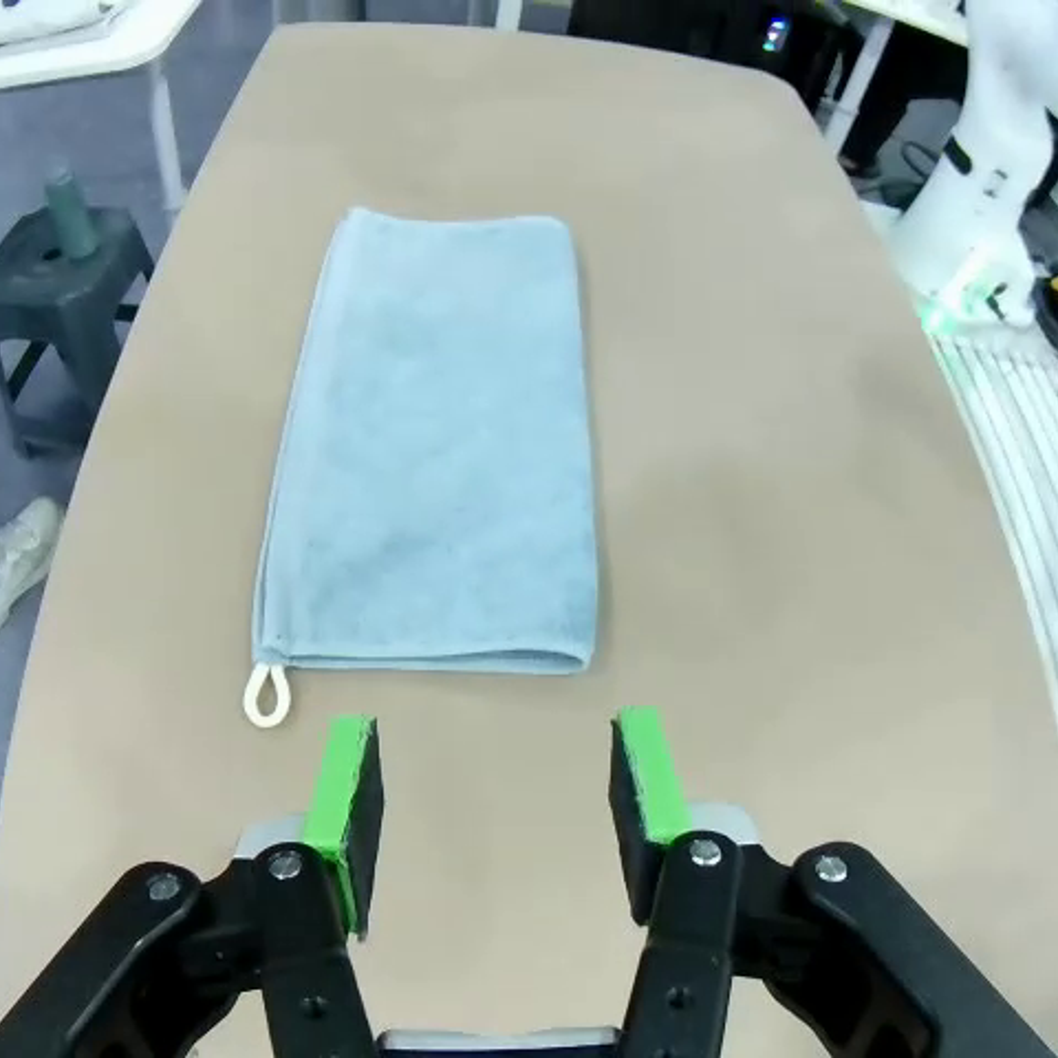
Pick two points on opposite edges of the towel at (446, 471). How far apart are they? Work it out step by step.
Physical size ≈ 17.9 cm
Opposite edges: (276, 465), (591, 477)
Size in pixels = sqrt((591 - 276)^2 + (477 - 465)^2) = 315 px
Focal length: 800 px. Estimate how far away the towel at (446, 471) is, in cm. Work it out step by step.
Depth = focal length * physical size / size in pixels = 800 * 17.9 / 315 = 45.5 cm
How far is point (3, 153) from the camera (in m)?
1.996
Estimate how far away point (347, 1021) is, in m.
0.074
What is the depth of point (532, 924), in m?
0.330
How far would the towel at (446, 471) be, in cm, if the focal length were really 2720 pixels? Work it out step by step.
Depth = focal length * physical size / size in pixels = 2720 * 17.9 / 315 = 154.6 cm
